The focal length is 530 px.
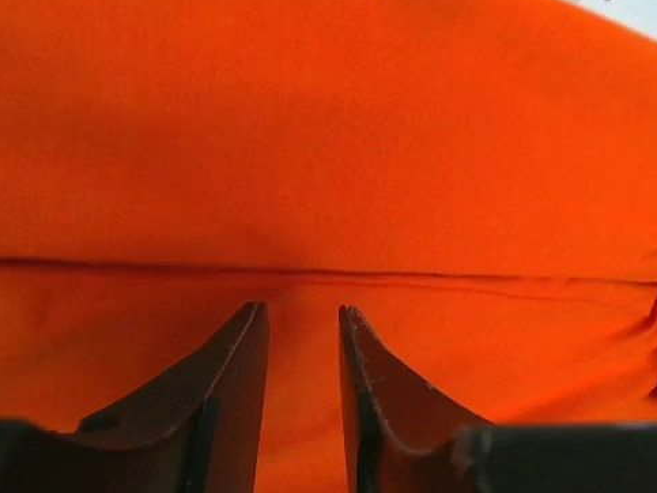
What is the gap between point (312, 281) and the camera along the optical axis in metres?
0.18

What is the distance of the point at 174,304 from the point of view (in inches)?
6.17

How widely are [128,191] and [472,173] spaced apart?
0.381 ft

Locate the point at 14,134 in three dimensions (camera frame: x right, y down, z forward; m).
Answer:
(-0.077, -0.027, 0.128)

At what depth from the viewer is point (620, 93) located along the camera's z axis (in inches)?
8.27

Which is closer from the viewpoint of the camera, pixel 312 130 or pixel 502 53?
pixel 312 130

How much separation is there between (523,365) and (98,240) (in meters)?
0.18

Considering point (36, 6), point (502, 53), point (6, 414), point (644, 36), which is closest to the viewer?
point (36, 6)

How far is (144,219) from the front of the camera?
144 mm

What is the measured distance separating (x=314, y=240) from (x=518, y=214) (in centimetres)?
8.5

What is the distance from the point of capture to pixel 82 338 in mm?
147

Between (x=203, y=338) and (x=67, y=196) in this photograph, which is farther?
(x=203, y=338)

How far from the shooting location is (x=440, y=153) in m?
0.18

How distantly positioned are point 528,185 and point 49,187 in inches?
6.40

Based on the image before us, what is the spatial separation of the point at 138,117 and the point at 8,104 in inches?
1.17

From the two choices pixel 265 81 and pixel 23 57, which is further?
pixel 265 81

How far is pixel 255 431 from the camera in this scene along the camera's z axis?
0.411 feet

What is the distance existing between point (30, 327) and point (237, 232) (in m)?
0.06

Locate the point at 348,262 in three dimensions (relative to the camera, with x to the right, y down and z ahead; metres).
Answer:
(0.007, 0.005, 0.177)

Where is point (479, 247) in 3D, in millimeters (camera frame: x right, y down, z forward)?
(56, 0, 195)

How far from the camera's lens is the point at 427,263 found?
188 millimetres

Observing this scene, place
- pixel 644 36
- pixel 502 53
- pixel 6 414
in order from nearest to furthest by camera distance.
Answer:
1. pixel 6 414
2. pixel 502 53
3. pixel 644 36

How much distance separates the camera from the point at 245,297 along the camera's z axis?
0.546 feet
